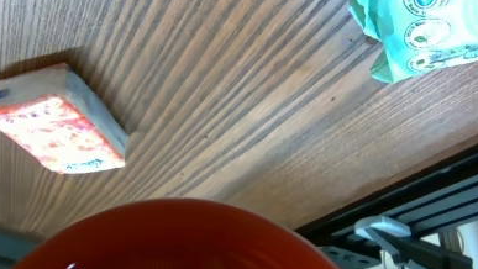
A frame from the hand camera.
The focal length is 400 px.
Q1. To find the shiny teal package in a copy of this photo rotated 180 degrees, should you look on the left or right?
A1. left

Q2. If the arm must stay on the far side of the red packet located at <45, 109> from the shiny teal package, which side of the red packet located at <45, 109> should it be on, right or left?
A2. left

